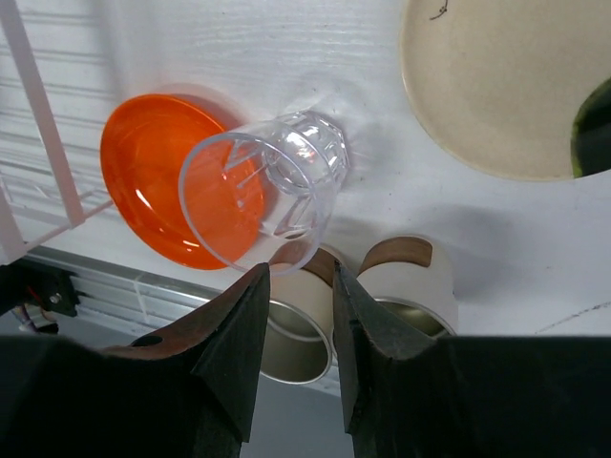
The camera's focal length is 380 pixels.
> If the photo were rotated a quarter turn counterclockwise, would the cream brown-banded cup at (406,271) end up nearer the bottom or top?
1) top
2) bottom
1)
> If one sentence says the cream brown-banded cup is not left of centre and another says the cream brown-banded cup is not right of centre, which sentence is correct, the second or the first?
1) the first
2) the second
1)
